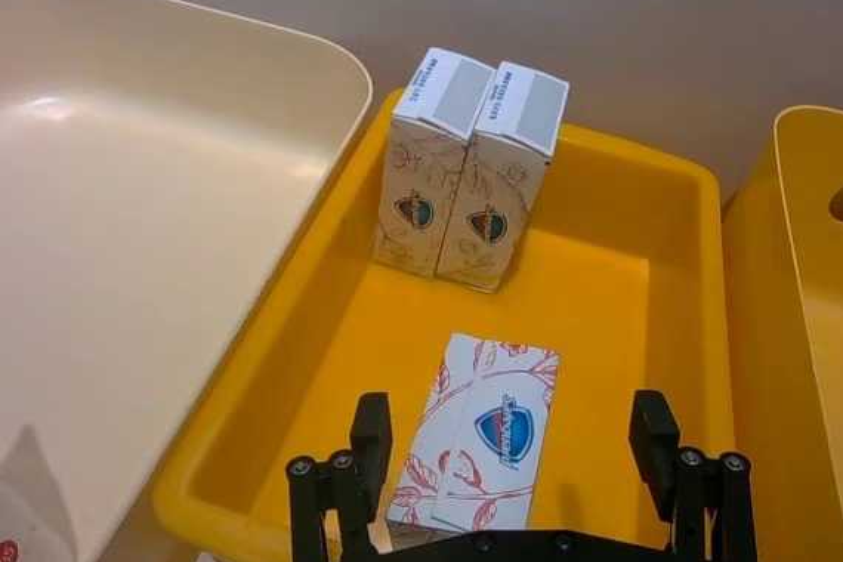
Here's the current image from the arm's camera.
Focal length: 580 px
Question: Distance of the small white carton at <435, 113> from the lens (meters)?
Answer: The camera is 0.246 m from the small white carton at <435, 113>.

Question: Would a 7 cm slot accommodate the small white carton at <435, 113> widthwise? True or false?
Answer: True

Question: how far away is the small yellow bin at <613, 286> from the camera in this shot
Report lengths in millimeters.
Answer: The depth is 337 mm.

